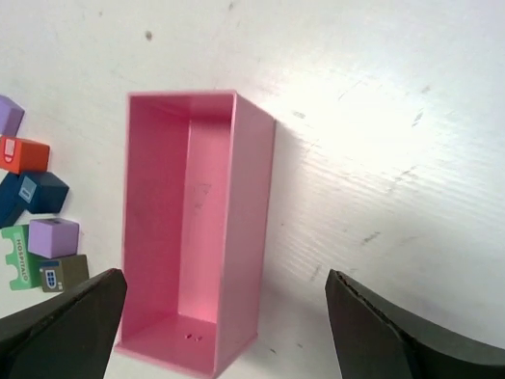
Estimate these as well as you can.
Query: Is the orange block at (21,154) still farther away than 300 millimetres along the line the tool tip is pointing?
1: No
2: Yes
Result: 1
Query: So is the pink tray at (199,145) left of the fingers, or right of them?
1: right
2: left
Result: 2
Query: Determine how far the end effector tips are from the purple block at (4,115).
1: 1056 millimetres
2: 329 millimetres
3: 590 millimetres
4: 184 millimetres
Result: 2
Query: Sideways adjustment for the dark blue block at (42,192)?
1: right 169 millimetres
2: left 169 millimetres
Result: 2
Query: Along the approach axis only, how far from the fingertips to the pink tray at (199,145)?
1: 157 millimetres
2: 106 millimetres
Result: 1
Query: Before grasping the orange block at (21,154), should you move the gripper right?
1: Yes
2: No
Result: 2
